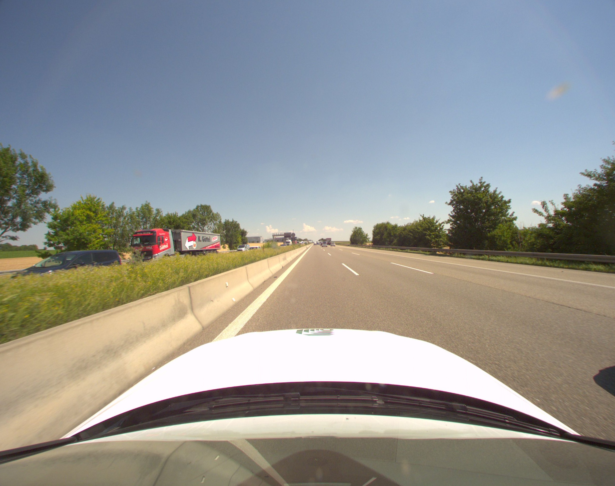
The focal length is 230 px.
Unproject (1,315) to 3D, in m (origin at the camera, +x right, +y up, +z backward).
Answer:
(-2.91, -0.68, -2.16)

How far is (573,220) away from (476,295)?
14.2m

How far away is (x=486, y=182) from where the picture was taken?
23382 mm

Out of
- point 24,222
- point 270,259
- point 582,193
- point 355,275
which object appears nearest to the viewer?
point 355,275

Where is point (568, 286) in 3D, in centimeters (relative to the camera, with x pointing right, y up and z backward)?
(842, -145, -756)

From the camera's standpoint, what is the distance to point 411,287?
775 centimetres

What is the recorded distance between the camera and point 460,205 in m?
25.8

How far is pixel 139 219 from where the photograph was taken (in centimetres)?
3220

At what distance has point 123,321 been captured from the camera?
2711 mm

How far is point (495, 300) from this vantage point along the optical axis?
19.5ft

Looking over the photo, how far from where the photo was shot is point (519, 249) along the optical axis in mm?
18183

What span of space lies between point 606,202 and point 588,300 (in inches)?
493

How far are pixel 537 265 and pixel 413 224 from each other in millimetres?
26967

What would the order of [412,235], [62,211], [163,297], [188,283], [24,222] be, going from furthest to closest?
[412,235] → [62,211] → [24,222] → [188,283] → [163,297]

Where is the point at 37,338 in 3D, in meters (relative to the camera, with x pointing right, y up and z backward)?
(-2.26, -0.79, -1.89)

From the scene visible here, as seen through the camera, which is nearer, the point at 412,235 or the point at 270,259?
the point at 270,259

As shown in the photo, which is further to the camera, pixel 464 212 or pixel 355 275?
pixel 464 212

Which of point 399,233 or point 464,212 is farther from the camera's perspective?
point 399,233

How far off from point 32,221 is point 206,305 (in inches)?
1063

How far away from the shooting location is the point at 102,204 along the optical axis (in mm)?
26540

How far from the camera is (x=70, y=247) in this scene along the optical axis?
24557 millimetres

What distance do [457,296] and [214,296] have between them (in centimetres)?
632

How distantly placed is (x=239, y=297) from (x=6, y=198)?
2738cm
